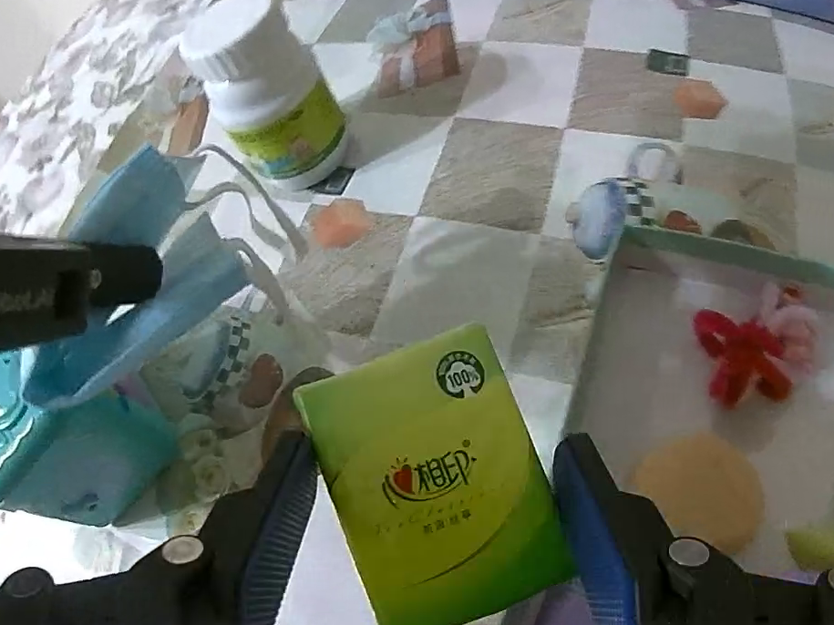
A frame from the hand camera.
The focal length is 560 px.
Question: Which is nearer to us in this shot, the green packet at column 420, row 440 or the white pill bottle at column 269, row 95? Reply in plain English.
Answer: The nearer to the camera, of the green packet at column 420, row 440 and the white pill bottle at column 269, row 95, is the green packet.

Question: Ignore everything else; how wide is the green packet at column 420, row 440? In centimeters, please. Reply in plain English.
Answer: To fit around the green packet at column 420, row 440, the fingers should spread 4.4 cm.

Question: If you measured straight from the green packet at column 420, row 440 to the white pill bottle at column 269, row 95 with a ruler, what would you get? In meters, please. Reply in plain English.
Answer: The Euclidean distance from the green packet at column 420, row 440 to the white pill bottle at column 269, row 95 measures 0.190 m.

